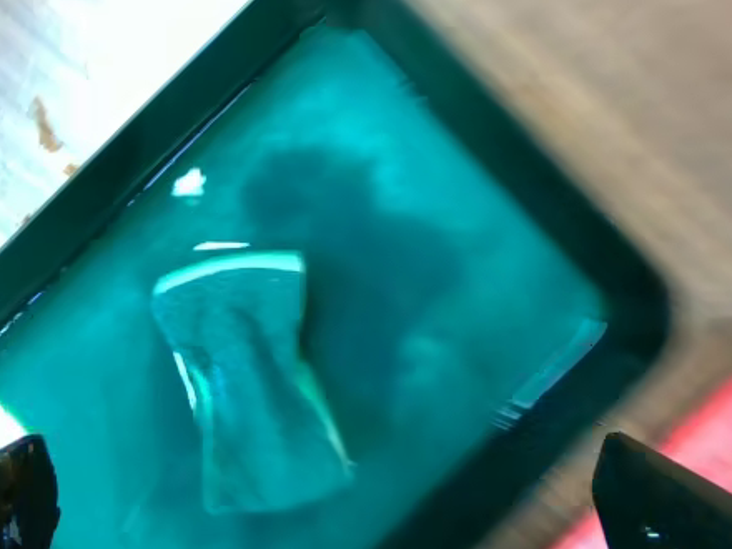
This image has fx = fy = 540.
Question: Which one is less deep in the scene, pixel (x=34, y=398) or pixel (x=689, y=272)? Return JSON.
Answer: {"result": "pixel (x=34, y=398)"}

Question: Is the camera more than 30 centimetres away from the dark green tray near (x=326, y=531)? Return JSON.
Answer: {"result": false}

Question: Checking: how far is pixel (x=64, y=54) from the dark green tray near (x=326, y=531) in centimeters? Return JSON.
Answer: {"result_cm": 22.4}

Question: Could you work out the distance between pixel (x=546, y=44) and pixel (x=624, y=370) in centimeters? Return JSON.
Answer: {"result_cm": 13.6}

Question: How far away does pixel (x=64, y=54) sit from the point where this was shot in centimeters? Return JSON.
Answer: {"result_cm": 21.0}

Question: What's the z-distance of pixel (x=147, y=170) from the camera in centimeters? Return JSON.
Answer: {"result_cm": 20.4}

